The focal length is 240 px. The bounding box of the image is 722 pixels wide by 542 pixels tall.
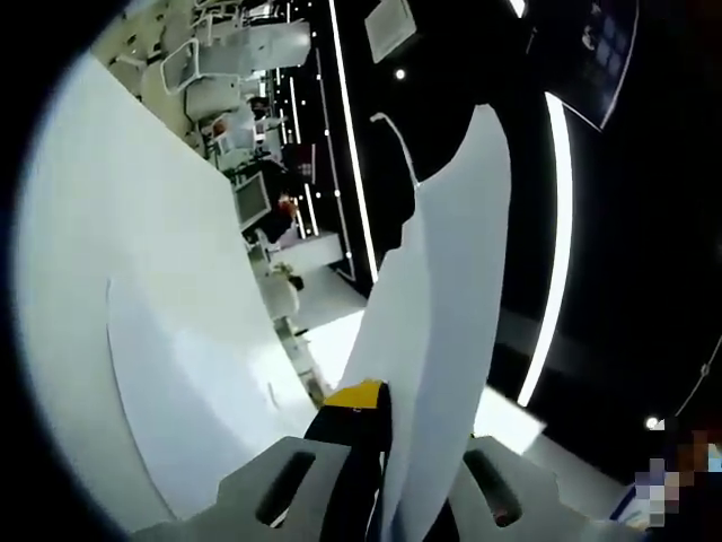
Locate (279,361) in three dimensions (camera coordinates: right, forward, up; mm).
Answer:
(-319, 641, -274)

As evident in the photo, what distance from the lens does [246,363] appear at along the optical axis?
0.301 metres

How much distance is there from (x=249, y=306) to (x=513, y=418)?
307.1 cm

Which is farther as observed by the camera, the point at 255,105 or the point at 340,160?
the point at 340,160

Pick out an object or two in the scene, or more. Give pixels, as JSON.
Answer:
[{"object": "papers", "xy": [446, 328]}, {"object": "white counter", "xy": [135, 260]}]

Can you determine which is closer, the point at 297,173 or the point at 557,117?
the point at 557,117

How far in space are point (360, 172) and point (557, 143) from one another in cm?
338.9

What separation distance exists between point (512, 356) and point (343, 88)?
492.0 centimetres

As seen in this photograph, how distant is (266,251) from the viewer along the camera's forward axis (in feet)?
9.319

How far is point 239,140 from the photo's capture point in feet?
8.021

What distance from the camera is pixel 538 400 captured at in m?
2.158

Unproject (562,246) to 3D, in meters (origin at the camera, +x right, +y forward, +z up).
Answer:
(1.299, 1.367, 0.184)

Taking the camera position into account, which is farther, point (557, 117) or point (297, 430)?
point (557, 117)

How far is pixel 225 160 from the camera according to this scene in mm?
2571

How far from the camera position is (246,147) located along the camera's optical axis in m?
2.614

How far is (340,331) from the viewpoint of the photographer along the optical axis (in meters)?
4.579

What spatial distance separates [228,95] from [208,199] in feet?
9.991

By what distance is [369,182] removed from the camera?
13.496 feet
